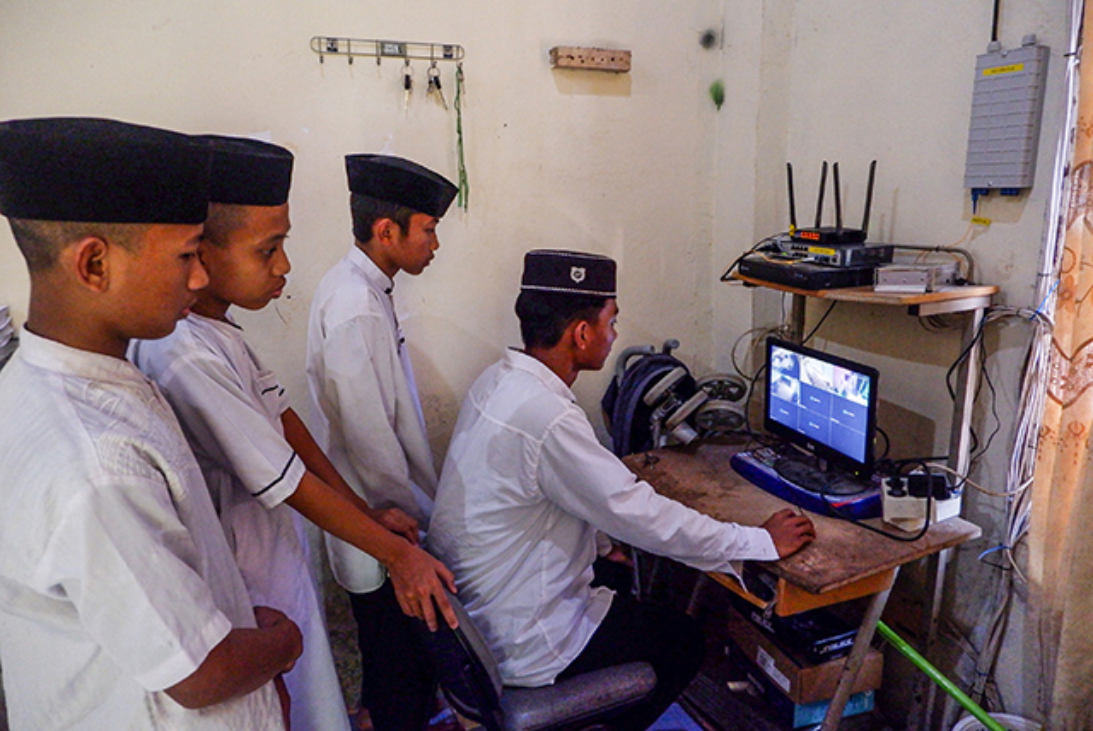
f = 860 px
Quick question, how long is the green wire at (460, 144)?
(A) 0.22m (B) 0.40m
B
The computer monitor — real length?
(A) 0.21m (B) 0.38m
B
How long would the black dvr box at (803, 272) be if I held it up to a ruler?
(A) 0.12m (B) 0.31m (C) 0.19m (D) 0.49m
B
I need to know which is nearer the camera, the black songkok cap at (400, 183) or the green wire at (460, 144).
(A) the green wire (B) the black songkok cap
B
